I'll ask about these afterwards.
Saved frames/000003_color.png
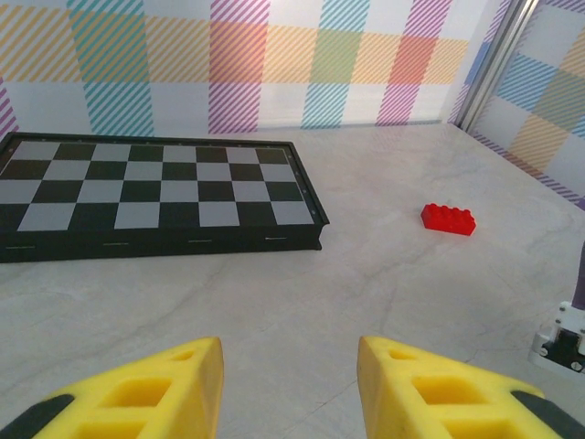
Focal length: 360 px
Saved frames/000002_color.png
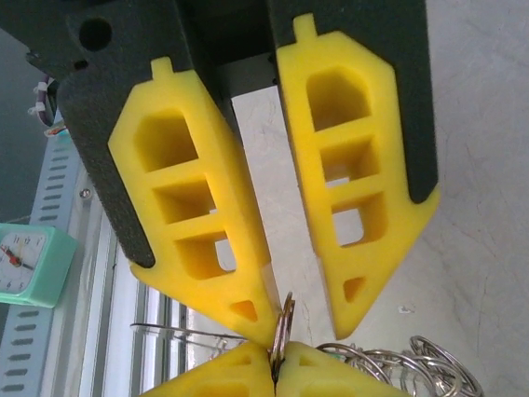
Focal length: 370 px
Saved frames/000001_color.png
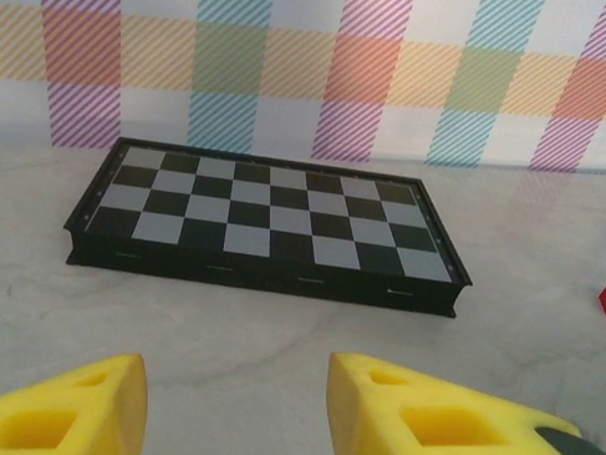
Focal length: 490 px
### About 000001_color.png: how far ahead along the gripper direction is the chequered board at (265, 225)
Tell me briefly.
Around 13.1 inches to go.

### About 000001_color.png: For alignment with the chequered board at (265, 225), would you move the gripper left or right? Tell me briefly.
Confirmed: right.

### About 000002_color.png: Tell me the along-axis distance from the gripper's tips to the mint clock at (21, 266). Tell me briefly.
6.8 inches or so.

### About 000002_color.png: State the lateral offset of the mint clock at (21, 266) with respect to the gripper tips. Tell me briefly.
Approximately 7.7 inches to the left.

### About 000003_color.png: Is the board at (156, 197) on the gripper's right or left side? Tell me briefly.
Left, as far as I can tell.

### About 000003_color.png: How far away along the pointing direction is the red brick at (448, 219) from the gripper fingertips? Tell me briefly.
The red brick at (448, 219): 14.3 inches.

